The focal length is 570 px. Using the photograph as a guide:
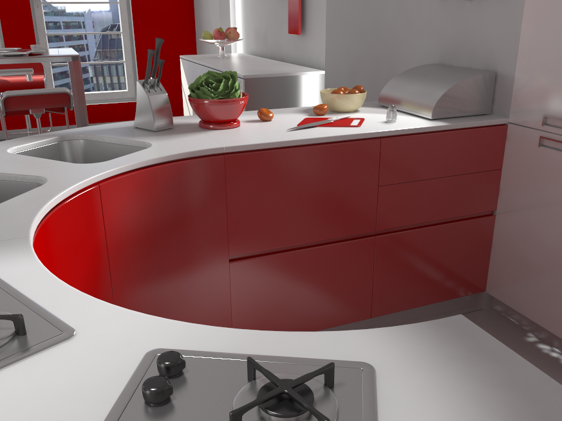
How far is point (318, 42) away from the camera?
13.8ft

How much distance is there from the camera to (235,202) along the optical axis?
1957 millimetres

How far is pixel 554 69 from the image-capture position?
2.08 meters

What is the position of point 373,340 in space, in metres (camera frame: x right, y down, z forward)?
(0.13, 0.18, 0.78)

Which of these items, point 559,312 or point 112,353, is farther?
point 559,312

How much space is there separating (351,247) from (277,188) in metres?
0.41

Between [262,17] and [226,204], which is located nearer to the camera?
[226,204]

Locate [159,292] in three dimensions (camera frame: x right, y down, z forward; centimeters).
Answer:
(-40, 27, 188)

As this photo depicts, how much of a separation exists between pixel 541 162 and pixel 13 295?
1.94m

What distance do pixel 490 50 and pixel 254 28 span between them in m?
3.39

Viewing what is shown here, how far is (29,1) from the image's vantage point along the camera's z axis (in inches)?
233

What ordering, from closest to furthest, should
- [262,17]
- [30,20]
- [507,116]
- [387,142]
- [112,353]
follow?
[112,353] < [387,142] < [507,116] < [262,17] < [30,20]

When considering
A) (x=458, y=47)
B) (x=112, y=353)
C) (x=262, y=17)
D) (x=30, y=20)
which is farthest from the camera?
(x=30, y=20)

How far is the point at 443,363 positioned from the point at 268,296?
4.68 feet

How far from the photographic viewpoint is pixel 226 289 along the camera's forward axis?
2.05 m

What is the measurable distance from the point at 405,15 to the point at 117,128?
1.56 meters

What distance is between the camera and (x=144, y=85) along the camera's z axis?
2093 mm

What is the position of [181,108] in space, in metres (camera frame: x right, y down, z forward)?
(-1.17, -1.19, 6.73)

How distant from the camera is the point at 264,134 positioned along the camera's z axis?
2.05 meters

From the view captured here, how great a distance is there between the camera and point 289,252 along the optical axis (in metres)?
2.10

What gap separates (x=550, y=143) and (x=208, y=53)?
4610mm

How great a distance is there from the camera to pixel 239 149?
6.24ft

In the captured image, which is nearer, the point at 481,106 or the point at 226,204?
the point at 226,204
